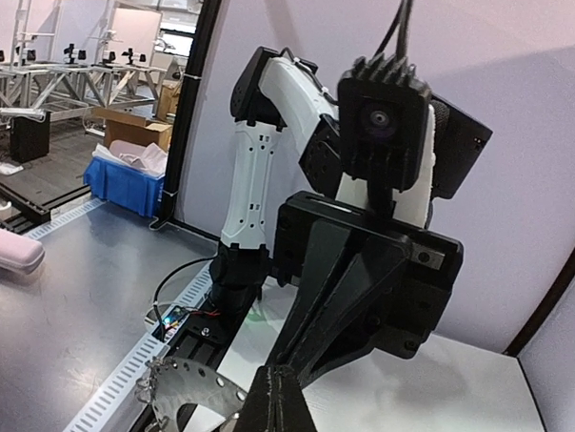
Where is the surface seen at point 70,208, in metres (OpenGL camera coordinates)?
(-0.537, 0.018, -0.686)

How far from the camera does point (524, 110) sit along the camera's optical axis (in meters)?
0.535

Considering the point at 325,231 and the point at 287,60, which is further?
the point at 287,60

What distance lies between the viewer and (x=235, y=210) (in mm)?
488

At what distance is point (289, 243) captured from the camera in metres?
0.176

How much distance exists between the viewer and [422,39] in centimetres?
53.8

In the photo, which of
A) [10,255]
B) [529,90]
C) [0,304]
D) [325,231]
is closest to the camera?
[325,231]

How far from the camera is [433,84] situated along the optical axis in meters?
0.565

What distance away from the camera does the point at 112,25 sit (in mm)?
3251

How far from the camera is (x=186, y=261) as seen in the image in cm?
67.3

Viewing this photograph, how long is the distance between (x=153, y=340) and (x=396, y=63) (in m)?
0.505

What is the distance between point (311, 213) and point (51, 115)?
12.129 feet

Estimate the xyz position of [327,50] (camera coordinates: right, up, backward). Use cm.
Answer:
(8.1, 33.0, -59.2)

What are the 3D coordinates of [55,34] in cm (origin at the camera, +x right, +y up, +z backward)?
(-286.7, 226.0, -289.9)

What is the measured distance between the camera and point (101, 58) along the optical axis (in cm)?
329.8

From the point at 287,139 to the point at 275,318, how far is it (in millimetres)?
365

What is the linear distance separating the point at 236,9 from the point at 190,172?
0.388m

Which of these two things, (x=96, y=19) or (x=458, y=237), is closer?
(x=458, y=237)

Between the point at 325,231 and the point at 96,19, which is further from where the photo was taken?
the point at 96,19

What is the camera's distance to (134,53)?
3.592 meters

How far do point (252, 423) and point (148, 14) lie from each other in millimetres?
4641

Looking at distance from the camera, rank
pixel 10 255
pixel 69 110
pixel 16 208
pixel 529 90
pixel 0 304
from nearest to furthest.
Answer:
pixel 0 304 < pixel 10 255 < pixel 529 90 < pixel 16 208 < pixel 69 110

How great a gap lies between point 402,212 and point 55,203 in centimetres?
81.8
